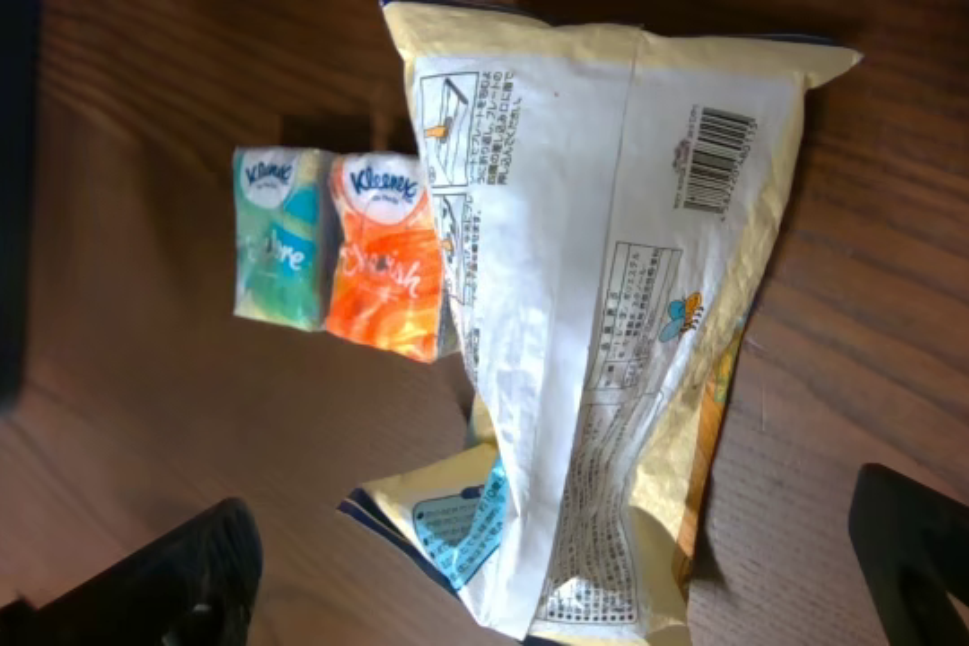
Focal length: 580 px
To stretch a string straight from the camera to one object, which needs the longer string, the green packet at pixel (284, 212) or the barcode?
the green packet
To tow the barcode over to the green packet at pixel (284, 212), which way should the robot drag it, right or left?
left
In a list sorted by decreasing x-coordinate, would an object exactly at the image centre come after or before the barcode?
after
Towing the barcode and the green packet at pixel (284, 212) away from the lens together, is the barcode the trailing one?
yes
